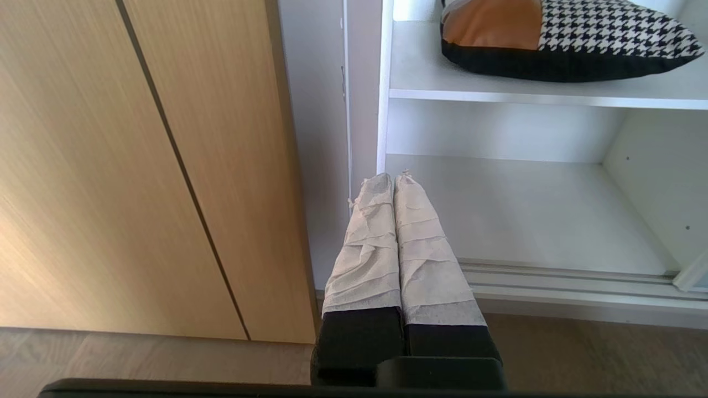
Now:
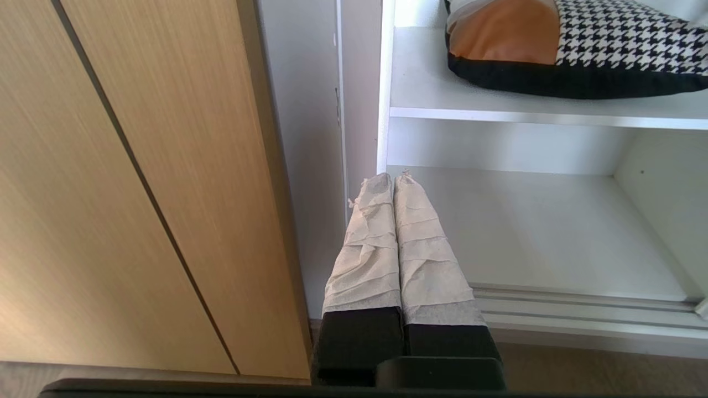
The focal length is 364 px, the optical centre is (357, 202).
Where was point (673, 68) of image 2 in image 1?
[642, 52]
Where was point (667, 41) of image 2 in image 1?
[636, 28]
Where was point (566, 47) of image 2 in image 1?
[547, 34]
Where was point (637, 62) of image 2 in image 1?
[610, 47]
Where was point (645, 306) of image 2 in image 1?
[627, 278]
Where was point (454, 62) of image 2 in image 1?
[448, 48]
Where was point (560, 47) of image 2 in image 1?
[542, 34]
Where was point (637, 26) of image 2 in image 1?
[610, 15]
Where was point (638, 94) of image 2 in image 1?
[612, 76]
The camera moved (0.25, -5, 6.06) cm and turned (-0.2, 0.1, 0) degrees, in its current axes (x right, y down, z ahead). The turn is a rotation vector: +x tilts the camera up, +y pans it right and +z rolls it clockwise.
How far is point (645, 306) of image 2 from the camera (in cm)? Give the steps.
Match in image 1: (627, 278)
Lens distortion: small
Corrected for the turn = (627, 278) rotated by (0.2, -0.1, 0) degrees = (626, 277)
Disparity in y = 277 − 306 = -29 px
Pixels from centre = 277 − 202 = 75 px
Depth = (focal length × move down − pixels from centre × move ahead) ÷ disparity = (364 × (-5) − 75 × 6.06) ÷ (-29) = (-1820 − 454.5) ÷ (-29) = -2274.5 ÷ (-29) = 78.4 cm
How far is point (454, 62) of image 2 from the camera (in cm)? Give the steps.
Match in image 1: (448, 48)
Lens distortion: small
Corrected for the turn = (448, 48) rotated by (0.2, -0.1, 0) degrees = (447, 47)
Disparity in y = 47 − 62 = -15 px
Pixels from centre = 47 − 202 = -155 px
Depth = (focal length × move down − pixels from centre × move ahead) ÷ disparity = (364 × (-5) − (-155) × 6.06) ÷ (-15) = (-1820 − (-939.3)) ÷ (-15) = -880.7 ÷ (-15) = 58.7 cm
